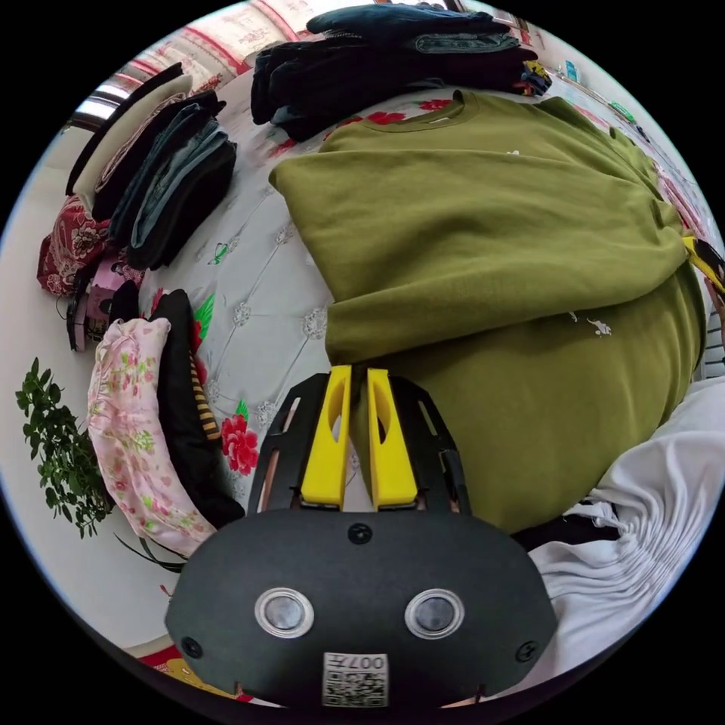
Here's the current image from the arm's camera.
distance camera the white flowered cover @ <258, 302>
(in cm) Around 27.0 centimetres.
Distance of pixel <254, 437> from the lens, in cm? Around 25.7 centimetres.
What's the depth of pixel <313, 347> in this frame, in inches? Around 9.4 inches.
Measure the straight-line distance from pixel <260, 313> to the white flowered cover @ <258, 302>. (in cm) Around 1.9 centimetres.
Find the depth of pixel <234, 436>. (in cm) Around 27.0 centimetres.
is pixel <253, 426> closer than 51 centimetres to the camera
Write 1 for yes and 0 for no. 1
